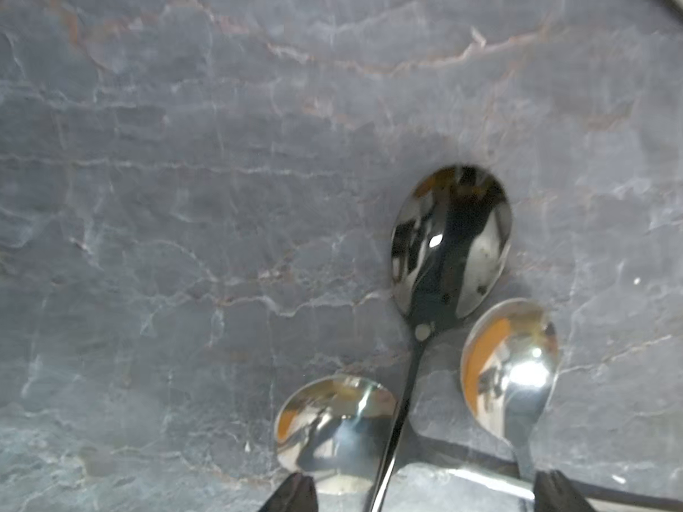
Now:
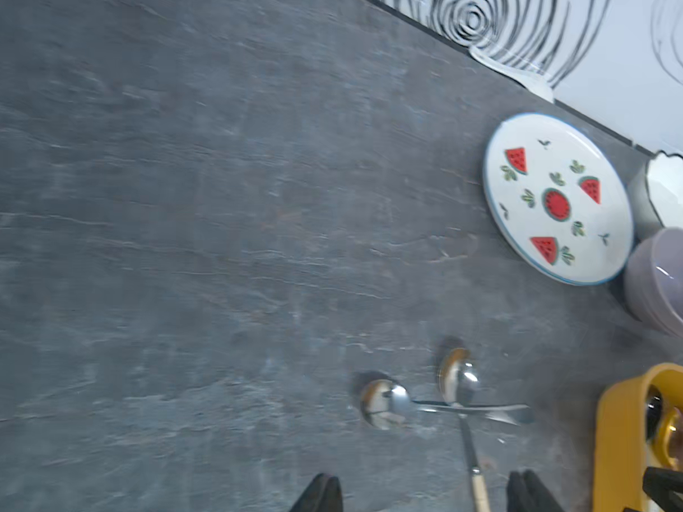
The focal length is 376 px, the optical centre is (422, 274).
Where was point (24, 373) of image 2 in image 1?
out of view
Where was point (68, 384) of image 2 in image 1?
out of view
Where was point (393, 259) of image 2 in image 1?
[335, 67]
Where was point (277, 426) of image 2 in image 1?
[79, 509]
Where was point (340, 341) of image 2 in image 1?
[212, 298]
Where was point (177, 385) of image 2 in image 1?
out of view
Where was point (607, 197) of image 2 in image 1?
out of view
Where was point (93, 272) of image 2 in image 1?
out of view
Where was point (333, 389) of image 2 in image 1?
[203, 411]
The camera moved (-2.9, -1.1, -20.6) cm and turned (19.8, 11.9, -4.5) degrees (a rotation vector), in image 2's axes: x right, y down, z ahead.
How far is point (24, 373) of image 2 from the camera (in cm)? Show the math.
In image 1: out of view, so can't triangulate
Depth by eye: about 23.1 cm
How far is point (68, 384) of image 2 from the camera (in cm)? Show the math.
In image 1: out of view, so can't triangulate
Depth by eye: about 23.6 cm
